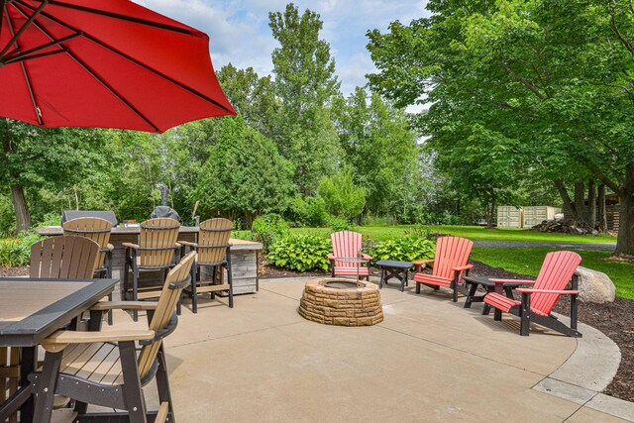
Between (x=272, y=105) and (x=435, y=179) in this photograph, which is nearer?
(x=272, y=105)

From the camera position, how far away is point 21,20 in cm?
242

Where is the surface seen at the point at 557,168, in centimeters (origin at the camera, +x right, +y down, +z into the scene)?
(570, -101, 882)

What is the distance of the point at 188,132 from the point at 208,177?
689cm

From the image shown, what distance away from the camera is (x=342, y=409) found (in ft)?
7.70

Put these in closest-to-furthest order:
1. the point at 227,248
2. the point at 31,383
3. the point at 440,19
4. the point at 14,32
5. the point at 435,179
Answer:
the point at 31,383 < the point at 14,32 < the point at 227,248 < the point at 440,19 < the point at 435,179

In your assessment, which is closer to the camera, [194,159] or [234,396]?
[234,396]

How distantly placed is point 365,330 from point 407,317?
78 cm

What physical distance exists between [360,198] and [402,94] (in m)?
6.45

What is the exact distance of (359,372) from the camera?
289cm

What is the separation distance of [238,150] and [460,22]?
447 inches

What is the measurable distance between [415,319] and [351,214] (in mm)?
12527

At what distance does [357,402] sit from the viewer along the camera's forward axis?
2.44 metres

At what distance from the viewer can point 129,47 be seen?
2270 mm

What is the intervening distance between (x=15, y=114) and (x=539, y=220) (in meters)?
28.5

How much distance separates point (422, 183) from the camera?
29312mm

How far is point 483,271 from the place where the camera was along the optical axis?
24.9 feet

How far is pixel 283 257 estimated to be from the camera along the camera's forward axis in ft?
24.3

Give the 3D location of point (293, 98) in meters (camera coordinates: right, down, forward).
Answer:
(-1.54, -7.49, 24.66)

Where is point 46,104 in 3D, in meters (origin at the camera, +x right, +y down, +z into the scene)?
(-2.12, -0.84, 2.91)

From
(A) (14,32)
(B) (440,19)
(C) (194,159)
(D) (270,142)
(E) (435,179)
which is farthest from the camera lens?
(E) (435,179)

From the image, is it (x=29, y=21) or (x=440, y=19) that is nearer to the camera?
(x=29, y=21)

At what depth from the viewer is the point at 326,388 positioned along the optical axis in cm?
262
